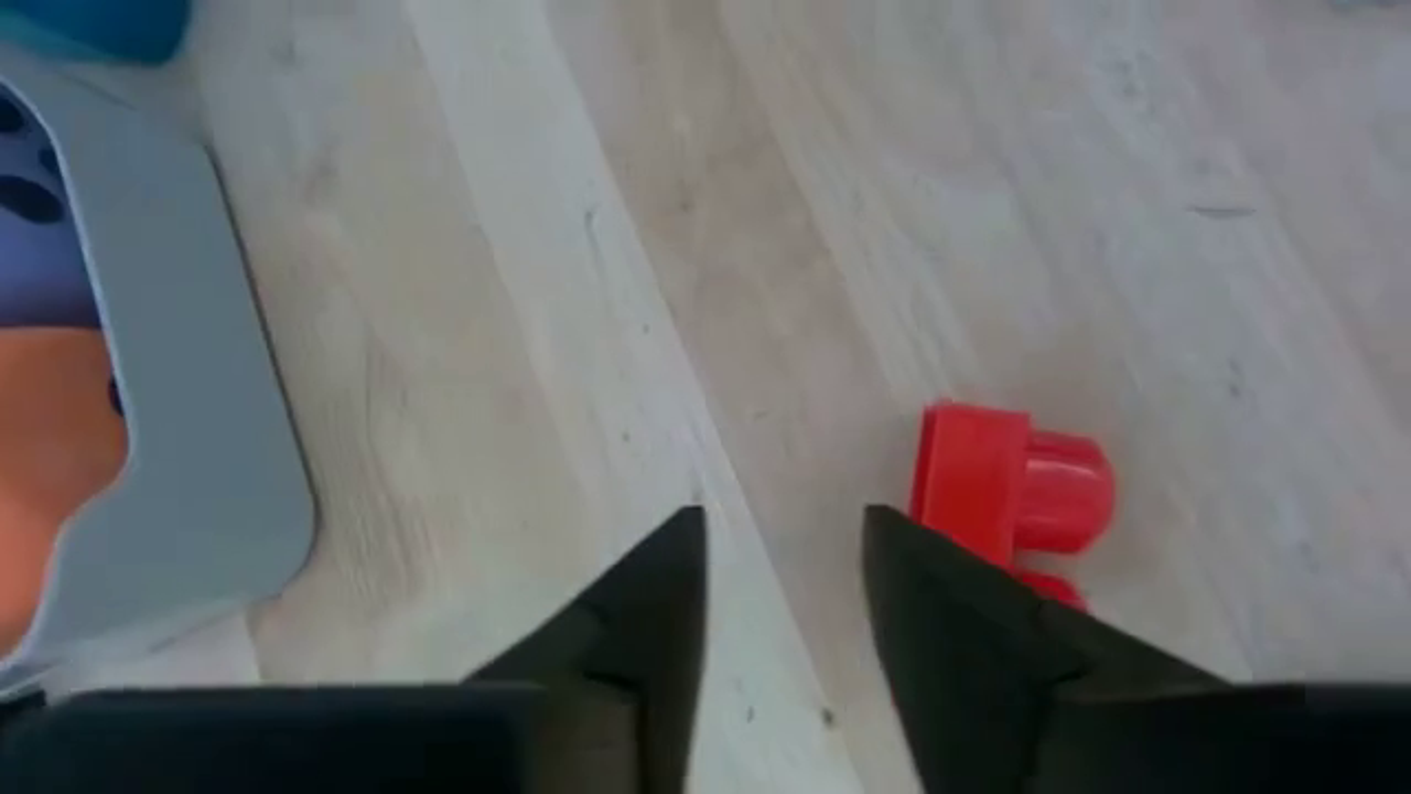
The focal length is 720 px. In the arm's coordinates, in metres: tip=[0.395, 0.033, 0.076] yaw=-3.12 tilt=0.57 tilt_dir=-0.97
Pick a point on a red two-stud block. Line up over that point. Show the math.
Red two-stud block: at (1010, 486)
Where the gripper would land: (854, 512)
Offset right in the image: about 0.035 m
Offset up in the image: about 0.006 m
Image right, in the arm's axes = (cos(yaw), sin(yaw)) = (cos(-3.12), sin(-3.12)) = (-1.000, -0.022)
Image up, in the arm's axes = (-sin(yaw), cos(yaw)) = (0.022, -1.000)
Move = offset right * image right + offset up * image up = 0.035 * (-1.000, -0.022) + 0.006 * (0.022, -1.000) = (-0.035, -0.007) m
New position = tip + move = (0.395, 0.033) + (-0.035, -0.007) = (0.360, 0.026) m
Length of the move = sqrt((-0.035)^2 + (-0.007)^2) = 0.036 m
Lined up before moving (within 0.02 m)? 0.036 >= 0.02, so no
